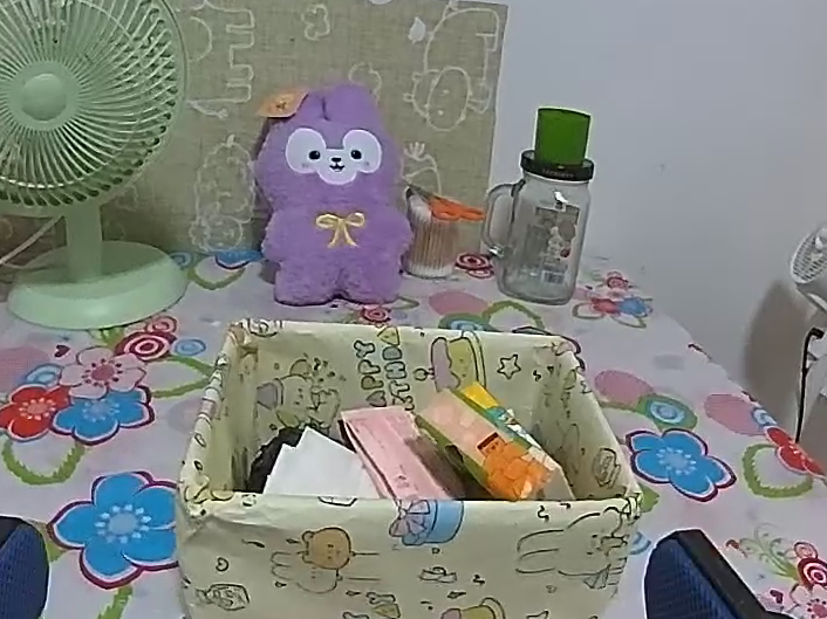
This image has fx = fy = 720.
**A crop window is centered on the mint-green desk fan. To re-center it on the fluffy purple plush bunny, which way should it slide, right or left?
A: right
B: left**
A: right

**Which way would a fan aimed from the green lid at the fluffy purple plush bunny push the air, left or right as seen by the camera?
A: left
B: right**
A: left

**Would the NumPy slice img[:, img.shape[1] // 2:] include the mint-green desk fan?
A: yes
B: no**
B: no

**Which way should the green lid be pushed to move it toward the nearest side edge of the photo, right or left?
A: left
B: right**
B: right

